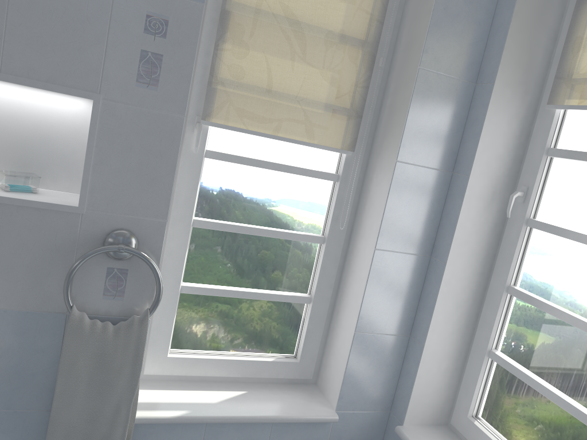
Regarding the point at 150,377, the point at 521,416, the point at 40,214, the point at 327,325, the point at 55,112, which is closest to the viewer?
the point at 40,214

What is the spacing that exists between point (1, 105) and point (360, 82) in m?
1.21

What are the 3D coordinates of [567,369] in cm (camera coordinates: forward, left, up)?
(160, -86, -47)

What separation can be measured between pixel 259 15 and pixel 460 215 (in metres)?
1.00

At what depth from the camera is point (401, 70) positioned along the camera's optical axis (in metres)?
1.88

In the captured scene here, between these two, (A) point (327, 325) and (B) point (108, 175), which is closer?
(B) point (108, 175)

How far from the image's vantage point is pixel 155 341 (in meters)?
1.89

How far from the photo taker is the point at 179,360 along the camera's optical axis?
6.35 ft

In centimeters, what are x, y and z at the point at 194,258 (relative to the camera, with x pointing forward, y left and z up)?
(188, 37, -14)

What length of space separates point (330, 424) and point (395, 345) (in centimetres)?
40

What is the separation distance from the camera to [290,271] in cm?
202

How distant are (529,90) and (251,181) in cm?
106

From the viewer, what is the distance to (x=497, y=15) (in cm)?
181

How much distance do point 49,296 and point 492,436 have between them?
5.20 feet

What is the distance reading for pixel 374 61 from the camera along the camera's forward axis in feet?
6.25

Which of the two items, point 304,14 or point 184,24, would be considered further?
point 304,14

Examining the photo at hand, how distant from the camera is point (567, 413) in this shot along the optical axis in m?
1.58

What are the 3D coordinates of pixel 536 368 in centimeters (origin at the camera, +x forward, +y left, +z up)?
(170, -82, -50)

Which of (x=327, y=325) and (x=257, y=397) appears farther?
(x=327, y=325)

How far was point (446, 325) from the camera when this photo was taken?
195cm

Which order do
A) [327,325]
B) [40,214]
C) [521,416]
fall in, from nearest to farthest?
[40,214]
[521,416]
[327,325]

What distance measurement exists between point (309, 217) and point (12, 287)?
104 cm

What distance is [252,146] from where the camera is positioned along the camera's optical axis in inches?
73.1
